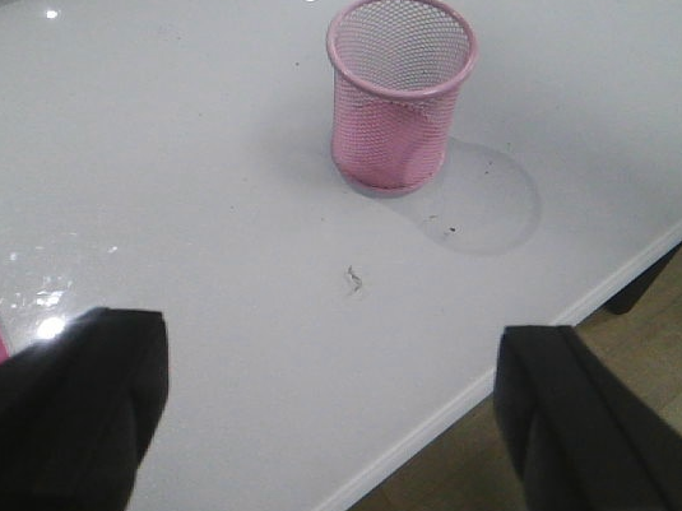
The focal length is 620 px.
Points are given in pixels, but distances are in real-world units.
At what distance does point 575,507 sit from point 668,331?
4.344ft

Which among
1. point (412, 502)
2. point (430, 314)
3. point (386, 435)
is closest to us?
point (386, 435)

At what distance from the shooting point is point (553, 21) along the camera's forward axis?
20.45 inches

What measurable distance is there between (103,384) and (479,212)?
1.181ft

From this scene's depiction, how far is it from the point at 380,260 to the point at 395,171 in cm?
6.0

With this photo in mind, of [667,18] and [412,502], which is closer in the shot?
[667,18]

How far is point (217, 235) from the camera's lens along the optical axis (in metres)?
0.41

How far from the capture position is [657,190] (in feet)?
1.43

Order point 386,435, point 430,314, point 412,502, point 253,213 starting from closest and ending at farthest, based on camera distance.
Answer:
1. point 386,435
2. point 430,314
3. point 253,213
4. point 412,502

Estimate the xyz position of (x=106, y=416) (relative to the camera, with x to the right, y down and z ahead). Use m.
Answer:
(-0.031, 0.021, 0.084)

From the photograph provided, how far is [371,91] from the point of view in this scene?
1.126 feet

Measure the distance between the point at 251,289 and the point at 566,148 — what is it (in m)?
0.25

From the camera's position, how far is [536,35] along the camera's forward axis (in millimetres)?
510

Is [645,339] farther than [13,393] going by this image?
Yes

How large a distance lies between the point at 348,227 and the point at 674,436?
13.28 inches

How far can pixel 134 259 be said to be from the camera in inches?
15.69

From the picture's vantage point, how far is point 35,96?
46.3 centimetres

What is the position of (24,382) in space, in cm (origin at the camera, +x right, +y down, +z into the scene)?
(-4.1, 1.7, 8.4)

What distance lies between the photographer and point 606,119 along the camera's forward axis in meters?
0.47

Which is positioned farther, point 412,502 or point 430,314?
point 412,502

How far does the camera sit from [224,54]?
0.49 metres

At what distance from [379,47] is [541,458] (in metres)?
0.35

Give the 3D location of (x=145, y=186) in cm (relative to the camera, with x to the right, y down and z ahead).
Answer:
(-13.3, -4.7, 42.6)
